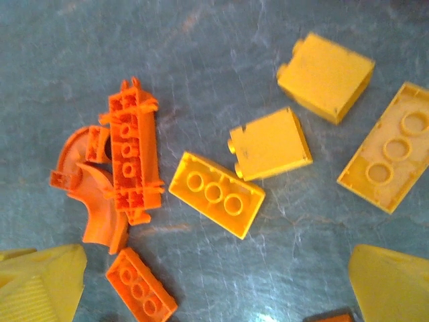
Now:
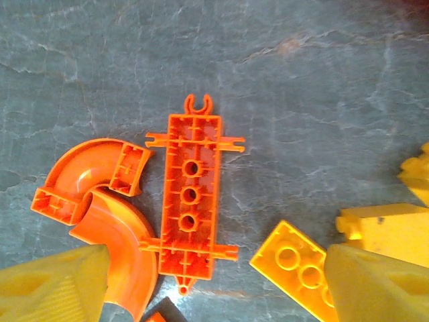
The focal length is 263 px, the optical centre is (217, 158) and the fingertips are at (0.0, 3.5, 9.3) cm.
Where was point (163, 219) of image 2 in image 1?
[113, 172]
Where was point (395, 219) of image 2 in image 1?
[254, 124]
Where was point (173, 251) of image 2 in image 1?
[122, 194]
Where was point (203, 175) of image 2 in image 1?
[135, 134]
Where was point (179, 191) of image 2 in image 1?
[121, 150]
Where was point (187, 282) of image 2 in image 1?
[133, 214]
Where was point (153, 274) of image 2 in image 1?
[117, 215]
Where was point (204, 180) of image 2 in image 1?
[135, 137]
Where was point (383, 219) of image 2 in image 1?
[246, 127]
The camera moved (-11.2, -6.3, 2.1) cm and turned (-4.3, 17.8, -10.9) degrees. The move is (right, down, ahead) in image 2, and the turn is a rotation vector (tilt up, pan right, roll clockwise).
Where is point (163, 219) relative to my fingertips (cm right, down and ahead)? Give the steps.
In image 1: (113, 172)
Lens distortion: small
Corrected for the turn = (113, 172) rotated by (4.3, -17.8, 10.9) degrees = (2, 120)
Disparity in x = 2 - 163 = -161 px
Pixels from centre = 2 - 217 = -215 px
Depth = (focal length * move right - pixels from centre * move ahead) / disparity = (263 * (-11.2) - (-215) * 2.1) / (-161) = (-2945.6 - (-451.5)) / (-161) = -2494.1 / (-161) = 15.5 cm
Right of the camera = (x - centre x) * depth / focal length = (163 - 217) * 15.5 / 263 = -3.2 cm
Down from the camera = (y - centre y) * depth / focal length = (219 - 158) * 15.5 / 263 = 3.6 cm
From the fingertips = (right, down, depth) - fingertips = (-3.2, 3.6, 15.5) - (0.0, 3.5, 9.3) = (-3.2, 0.1, 6.2) cm
Between the fingers? no
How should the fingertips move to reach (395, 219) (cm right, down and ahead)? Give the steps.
In image 1: (254, 124)
Lens distortion: small
Corrected for the turn = (254, 124) rotated by (4.3, -17.8, 10.9) degrees = (180, 104)
Disparity in x = 180 - 395 = -215 px
Pixels from centre = 180 - 217 = -37 px
Depth = (focal length * move right - pixels from centre * move ahead) / disparity = (263 * (-11.2) - (-37) * 2.1) / (-215) = (-2945.6 - (-77.7)) / (-215) = -2867.9 / (-215) = 13.3 cm
Right of the camera = (x - centre x) * depth / focal length = (395 - 217) * 13.3 / 263 = 9.0 cm
Down from the camera = (y - centre y) * depth / focal length = (219 - 158) * 13.3 / 263 = 3.1 cm
From the fingertips = (right, down, depth) - fingertips = (9.0, 3.1, 13.3) - (0.0, 3.5, 9.3) = (9.0, -0.4, 4.0) cm
Between the fingers? no
